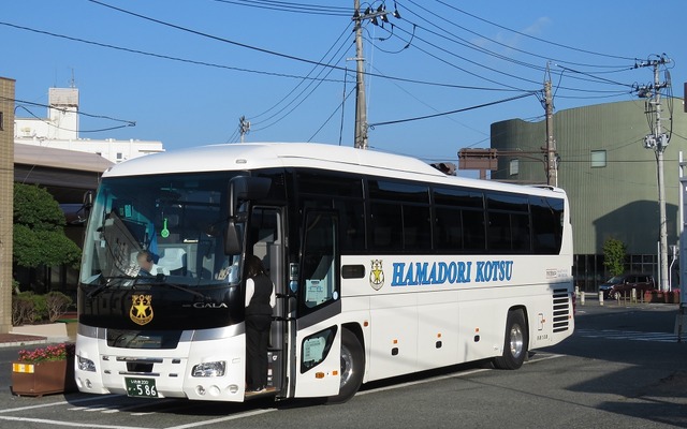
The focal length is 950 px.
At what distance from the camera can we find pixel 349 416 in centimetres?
1240

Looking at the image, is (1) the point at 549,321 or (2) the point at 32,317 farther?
(2) the point at 32,317

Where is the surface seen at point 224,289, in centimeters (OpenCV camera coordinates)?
(-144, 90, 1156)

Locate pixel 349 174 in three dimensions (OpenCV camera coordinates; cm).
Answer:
(9, -59, 1390)

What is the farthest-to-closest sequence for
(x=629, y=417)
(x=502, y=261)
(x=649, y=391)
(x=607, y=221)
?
1. (x=607, y=221)
2. (x=502, y=261)
3. (x=649, y=391)
4. (x=629, y=417)

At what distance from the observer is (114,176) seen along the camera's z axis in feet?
42.0

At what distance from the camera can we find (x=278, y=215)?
12500mm

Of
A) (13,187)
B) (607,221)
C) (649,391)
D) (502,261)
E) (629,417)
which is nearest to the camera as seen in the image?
(629,417)

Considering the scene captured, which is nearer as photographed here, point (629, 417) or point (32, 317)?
point (629, 417)

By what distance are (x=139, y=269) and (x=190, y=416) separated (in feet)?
6.88

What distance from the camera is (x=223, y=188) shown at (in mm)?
12031

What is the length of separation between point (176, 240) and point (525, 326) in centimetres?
933

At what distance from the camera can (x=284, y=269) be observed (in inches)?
490

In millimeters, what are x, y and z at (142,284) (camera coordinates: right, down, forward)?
(-2496, 872, 11836)

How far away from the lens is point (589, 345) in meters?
24.8

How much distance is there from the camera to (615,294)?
61.8 m

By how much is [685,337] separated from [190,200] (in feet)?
54.7

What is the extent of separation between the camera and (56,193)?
145 feet

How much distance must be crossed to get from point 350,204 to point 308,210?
1.06 metres

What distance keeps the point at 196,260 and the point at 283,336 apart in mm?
1552

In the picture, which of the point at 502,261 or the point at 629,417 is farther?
the point at 502,261

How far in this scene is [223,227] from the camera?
461 inches

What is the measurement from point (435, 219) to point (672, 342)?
1297 cm
